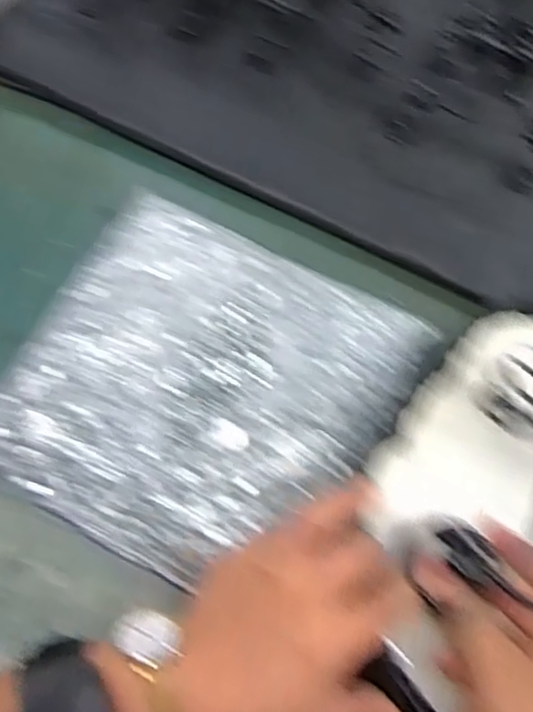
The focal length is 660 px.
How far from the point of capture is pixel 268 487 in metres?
0.44

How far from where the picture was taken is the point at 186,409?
458 millimetres

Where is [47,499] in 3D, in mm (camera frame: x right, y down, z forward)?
(-144, 90, 439)

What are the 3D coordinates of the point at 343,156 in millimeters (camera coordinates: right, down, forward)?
(71, -188, 608)

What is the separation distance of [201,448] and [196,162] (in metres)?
0.30

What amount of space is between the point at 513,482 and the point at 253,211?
0.32 m

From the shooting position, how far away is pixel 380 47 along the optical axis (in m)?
0.59

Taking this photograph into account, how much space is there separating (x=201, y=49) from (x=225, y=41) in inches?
0.97

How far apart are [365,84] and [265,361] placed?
296mm

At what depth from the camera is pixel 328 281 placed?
0.52m

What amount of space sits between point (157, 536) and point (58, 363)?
0.423 feet

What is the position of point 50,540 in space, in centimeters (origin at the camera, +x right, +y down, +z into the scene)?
(-13.9, 11.3, 43.4)

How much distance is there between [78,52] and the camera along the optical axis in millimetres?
577

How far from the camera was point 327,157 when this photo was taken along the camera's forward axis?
61.1 centimetres

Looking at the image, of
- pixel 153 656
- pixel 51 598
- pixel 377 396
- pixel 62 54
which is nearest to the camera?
pixel 153 656

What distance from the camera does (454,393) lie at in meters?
0.48

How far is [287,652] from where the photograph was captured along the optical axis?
1.175 feet

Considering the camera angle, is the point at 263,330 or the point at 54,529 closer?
the point at 54,529

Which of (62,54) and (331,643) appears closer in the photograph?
(331,643)

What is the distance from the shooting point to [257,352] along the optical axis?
1.574ft

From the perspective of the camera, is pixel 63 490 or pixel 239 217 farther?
pixel 239 217

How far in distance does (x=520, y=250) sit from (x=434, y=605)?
12.83 inches

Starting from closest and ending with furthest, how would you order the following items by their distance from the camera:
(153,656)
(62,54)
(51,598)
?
1. (153,656)
2. (51,598)
3. (62,54)
